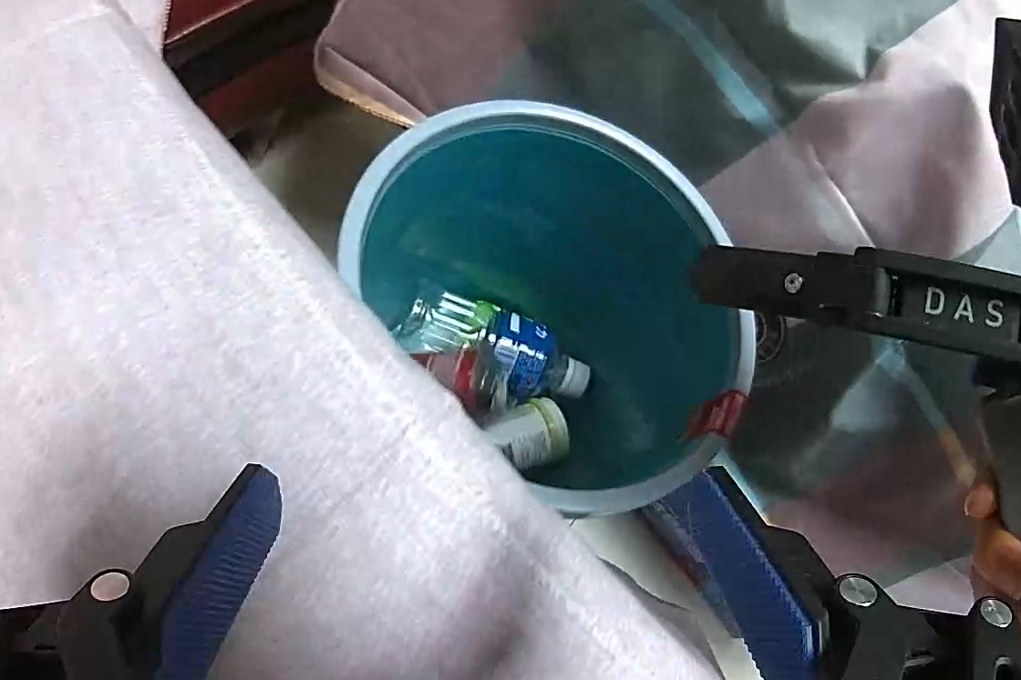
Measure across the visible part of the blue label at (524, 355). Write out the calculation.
True span ≈ 4.6 cm
Edge pixels: (495, 359), (552, 353)
Span in pixels = √((552 − 495)² + (359 − 353)²) = 57 px
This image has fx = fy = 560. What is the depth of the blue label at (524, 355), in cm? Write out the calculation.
Depth = focal length × true span / span in pixels = 560 × 4.6 / 57 = 45.2 cm
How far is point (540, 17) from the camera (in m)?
0.346
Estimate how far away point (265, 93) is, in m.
0.591
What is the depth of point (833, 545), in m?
0.405
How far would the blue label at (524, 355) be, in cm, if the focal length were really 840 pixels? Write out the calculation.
Depth = focal length × true span / span in pixels = 840 × 4.6 / 57 = 67.8 cm
